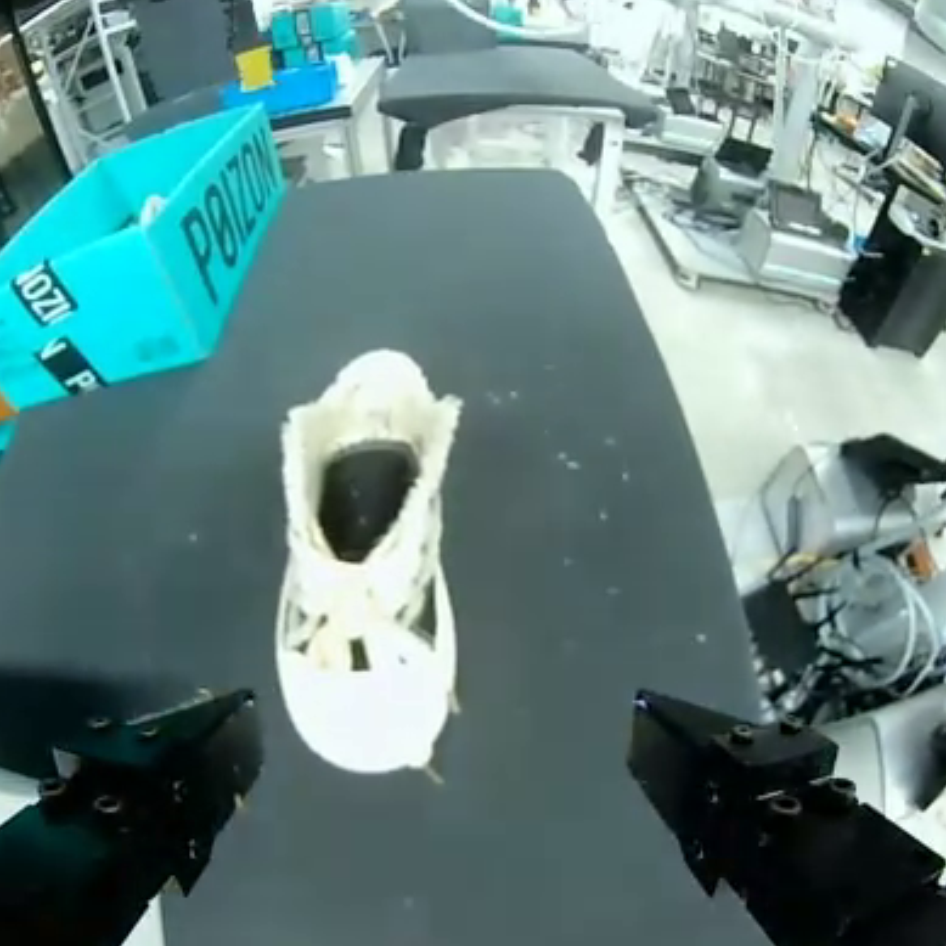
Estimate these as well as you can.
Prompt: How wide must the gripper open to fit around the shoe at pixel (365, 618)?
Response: around 7.2 centimeters

